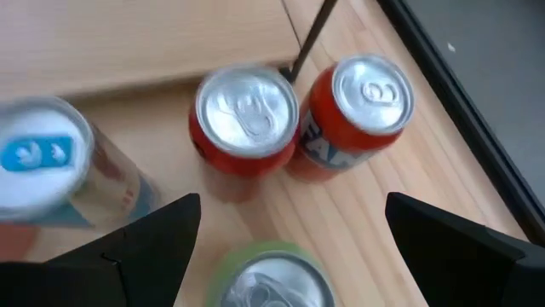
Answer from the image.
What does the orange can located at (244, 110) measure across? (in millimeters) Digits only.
56
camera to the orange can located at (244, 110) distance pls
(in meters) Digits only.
0.138
